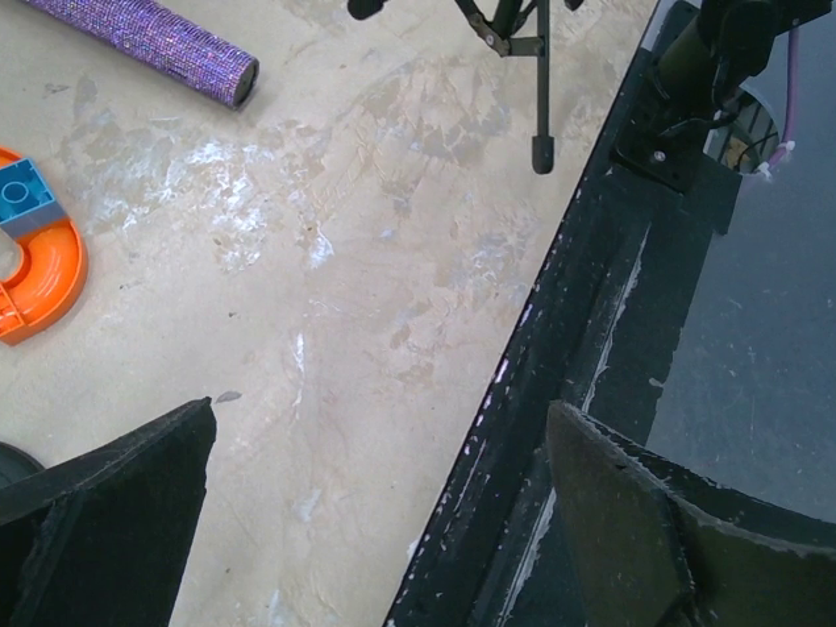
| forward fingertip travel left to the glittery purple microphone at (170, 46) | 29.4 centimeters |
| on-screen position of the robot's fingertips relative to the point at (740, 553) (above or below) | Above |
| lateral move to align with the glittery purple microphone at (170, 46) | Left by 14.6 centimeters |
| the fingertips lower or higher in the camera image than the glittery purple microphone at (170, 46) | Lower |
